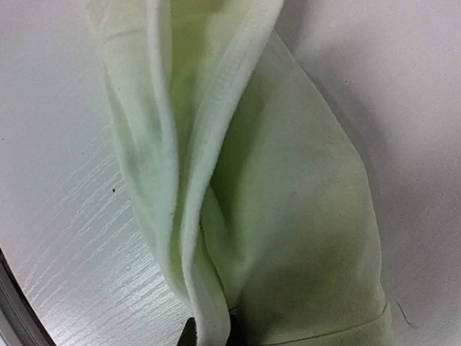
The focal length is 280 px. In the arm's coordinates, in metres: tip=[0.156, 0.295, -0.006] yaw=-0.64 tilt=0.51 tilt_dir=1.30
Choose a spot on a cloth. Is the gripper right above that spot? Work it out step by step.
Cloth: pixel (245, 174)
Spot straight below the gripper: (211, 329)
Gap right in the image ≈ 0.013 m
Gap up in the image ≈ 0.057 m
Image right, in the arm's axes = (cos(yaw), sin(yaw)) = (cos(-0.64), sin(-0.64)) = (0.802, -0.597)
Image up, in the arm's axes = (-sin(yaw), cos(yaw)) = (0.597, 0.802)
Move = gap right × image right + gap up × image up = 0.013 × (0.802, -0.597) + 0.057 × (0.597, 0.802) = (0.044, 0.038) m
Goal = tip + move = (0.156, 0.295) + (0.044, 0.038) = (0.200, 0.333) m
Distance to move = √(0.044² + 0.038²) = 0.058 m
Lined up (within 0.02 m)? 0.058 ≥ 0.02, so no
